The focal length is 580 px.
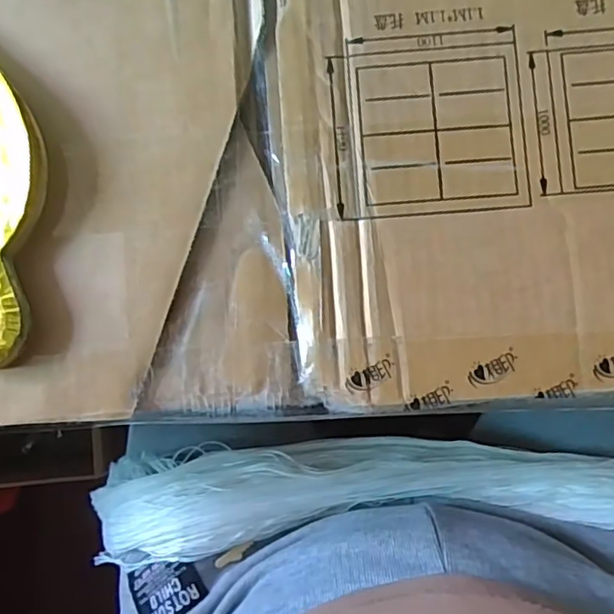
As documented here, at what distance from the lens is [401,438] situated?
17.74 inches

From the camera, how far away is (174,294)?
0.25 meters

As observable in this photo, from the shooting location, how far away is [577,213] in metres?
0.25

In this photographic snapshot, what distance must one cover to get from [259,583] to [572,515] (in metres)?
0.22

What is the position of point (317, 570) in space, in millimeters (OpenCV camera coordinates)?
(6, 154, 341)

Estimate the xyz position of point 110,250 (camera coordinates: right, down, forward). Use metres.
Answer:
(-0.085, -0.024, 0.255)

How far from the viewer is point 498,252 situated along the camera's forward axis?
0.25 meters

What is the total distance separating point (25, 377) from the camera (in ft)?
0.83

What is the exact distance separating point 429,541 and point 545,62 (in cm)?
25.9

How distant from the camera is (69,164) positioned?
0.26m

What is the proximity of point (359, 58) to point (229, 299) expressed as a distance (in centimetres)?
12.2

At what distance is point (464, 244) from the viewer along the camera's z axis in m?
0.25

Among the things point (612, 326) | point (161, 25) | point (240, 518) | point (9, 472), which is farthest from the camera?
point (9, 472)

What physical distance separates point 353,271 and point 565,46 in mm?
136

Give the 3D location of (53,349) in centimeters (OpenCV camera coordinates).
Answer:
(-11.0, 1.9, 25.5)

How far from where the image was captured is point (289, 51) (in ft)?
0.86

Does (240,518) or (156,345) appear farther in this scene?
(240,518)

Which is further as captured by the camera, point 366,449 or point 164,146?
point 366,449

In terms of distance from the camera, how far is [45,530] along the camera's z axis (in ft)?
3.77

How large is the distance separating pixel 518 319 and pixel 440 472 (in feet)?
0.64

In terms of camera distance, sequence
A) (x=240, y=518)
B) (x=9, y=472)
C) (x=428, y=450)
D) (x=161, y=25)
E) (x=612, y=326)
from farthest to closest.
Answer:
(x=9, y=472), (x=428, y=450), (x=240, y=518), (x=161, y=25), (x=612, y=326)

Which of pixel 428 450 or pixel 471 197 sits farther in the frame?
pixel 428 450

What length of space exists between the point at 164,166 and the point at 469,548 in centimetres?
26.7
